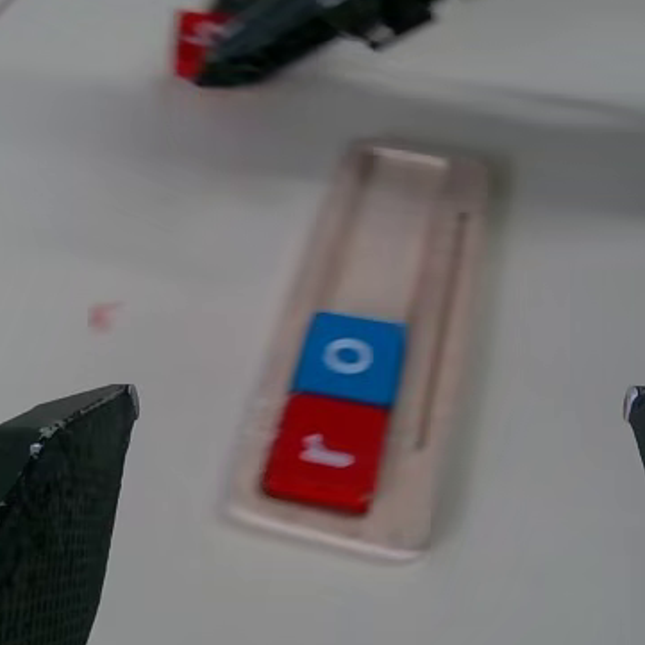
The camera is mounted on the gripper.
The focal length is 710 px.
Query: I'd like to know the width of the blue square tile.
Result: approx. 3.1 centimeters
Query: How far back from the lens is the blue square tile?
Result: approx. 21.9 centimeters
